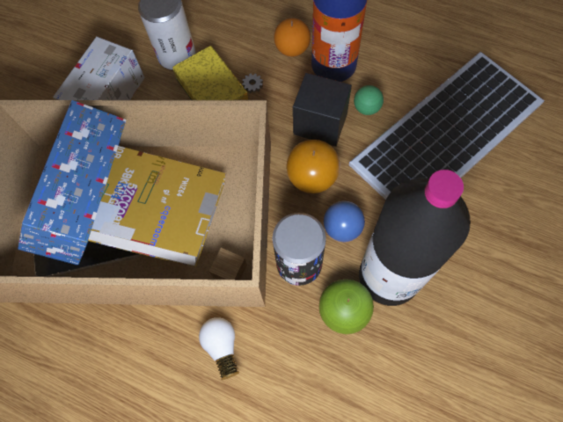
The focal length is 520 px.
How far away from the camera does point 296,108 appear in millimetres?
760

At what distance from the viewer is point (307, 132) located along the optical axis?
81.2cm

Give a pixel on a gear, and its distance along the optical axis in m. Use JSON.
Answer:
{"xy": [252, 87], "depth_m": 0.860}

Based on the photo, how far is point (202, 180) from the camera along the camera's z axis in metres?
0.766

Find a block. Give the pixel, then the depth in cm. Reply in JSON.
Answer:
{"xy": [228, 265], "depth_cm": 71.8}

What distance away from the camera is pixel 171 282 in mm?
630

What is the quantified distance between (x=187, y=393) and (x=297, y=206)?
0.305 meters

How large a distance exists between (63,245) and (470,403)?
54.9cm

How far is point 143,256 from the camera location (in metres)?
0.766

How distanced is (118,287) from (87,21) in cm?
53.8

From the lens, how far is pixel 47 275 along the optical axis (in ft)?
2.466

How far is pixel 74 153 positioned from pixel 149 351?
0.283 metres

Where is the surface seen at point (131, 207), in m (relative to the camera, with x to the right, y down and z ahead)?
(-0.205, -0.004, 0.716)

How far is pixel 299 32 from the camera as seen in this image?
2.766ft

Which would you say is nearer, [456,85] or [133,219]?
[133,219]

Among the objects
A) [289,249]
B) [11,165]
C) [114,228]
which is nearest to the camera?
[289,249]

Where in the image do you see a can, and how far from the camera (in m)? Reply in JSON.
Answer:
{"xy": [299, 248], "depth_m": 0.638}

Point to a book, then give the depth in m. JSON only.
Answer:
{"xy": [157, 207], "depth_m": 0.724}

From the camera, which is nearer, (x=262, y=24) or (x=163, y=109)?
(x=163, y=109)

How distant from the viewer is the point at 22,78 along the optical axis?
35.15 inches

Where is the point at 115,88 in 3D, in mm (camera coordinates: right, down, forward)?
(-258, -191, 817)
